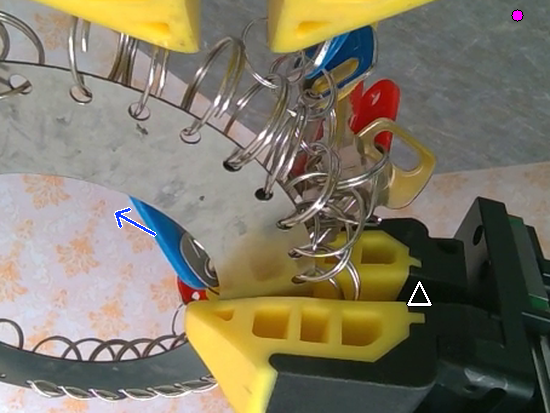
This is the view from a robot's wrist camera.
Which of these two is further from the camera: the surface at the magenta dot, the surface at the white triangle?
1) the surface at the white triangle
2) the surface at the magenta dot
2

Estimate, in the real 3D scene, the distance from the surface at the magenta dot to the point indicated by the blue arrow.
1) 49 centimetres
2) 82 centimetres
1

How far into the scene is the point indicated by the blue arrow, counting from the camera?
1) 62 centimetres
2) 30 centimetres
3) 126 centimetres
1

